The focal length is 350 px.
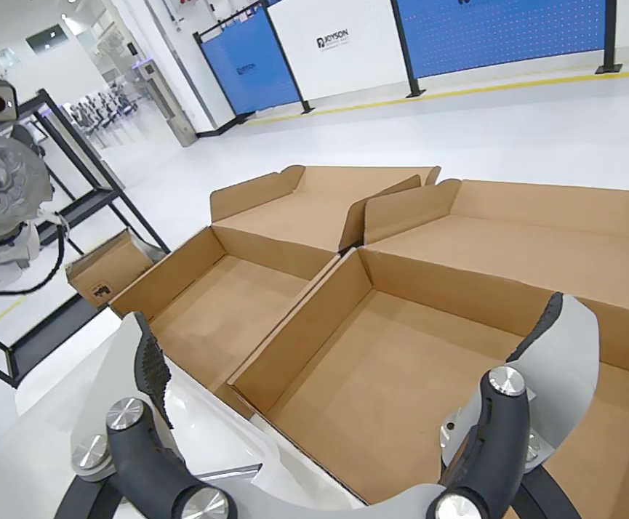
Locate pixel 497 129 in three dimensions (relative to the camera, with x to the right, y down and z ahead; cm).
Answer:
(112.4, -80.0, 205.5)

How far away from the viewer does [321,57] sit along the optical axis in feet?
11.315

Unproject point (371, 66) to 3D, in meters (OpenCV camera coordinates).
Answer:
(0.519, -1.761, 3.226)

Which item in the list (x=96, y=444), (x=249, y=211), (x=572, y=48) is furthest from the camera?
(x=572, y=48)

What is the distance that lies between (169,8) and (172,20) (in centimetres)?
10.6

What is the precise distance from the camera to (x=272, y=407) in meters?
0.363

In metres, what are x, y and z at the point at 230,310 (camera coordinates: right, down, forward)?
(-0.124, 0.077, 0.537)

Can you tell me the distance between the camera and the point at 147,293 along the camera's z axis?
22.68 inches

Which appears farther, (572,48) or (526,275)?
(572,48)

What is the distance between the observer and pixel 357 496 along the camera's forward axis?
0.257 metres

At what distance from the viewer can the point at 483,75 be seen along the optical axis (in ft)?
8.894

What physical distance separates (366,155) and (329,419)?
236.2cm

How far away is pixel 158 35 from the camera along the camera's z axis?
3.189 meters

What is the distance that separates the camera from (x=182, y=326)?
21.47 inches

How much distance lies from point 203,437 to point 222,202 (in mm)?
407

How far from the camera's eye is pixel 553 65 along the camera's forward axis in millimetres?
2362

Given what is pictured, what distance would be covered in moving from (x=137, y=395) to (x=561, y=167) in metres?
1.957

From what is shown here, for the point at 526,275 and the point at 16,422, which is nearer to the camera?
the point at 526,275

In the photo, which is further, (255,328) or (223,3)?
(223,3)

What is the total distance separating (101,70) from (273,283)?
5.344 meters

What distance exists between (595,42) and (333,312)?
297.1 centimetres

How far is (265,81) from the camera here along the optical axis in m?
3.981

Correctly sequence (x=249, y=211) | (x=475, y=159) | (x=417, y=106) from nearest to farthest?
(x=249, y=211)
(x=475, y=159)
(x=417, y=106)
